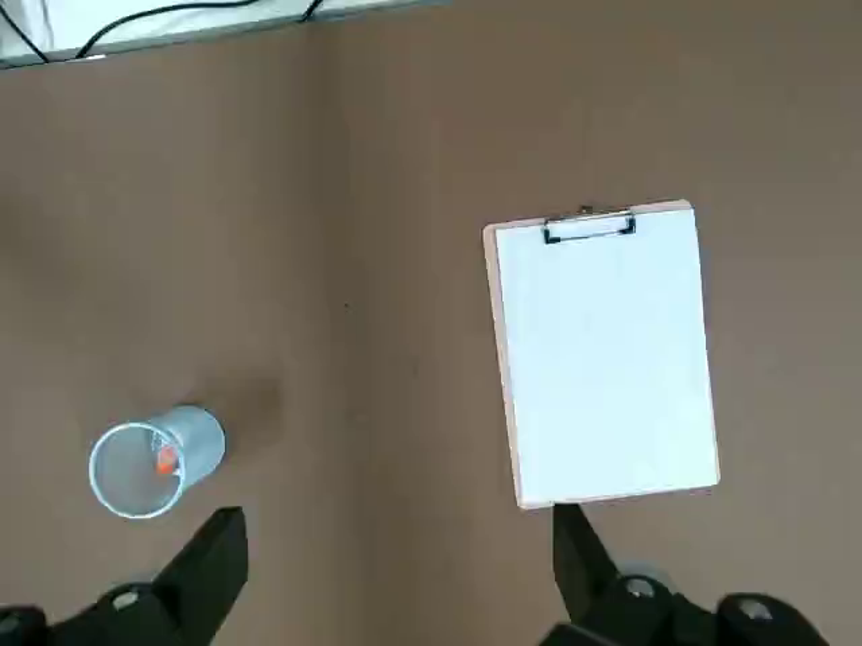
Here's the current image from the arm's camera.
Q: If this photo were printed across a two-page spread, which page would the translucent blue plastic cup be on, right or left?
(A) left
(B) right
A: A
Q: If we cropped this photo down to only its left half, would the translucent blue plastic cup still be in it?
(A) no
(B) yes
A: B
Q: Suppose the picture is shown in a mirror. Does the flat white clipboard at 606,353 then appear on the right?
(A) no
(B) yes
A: A
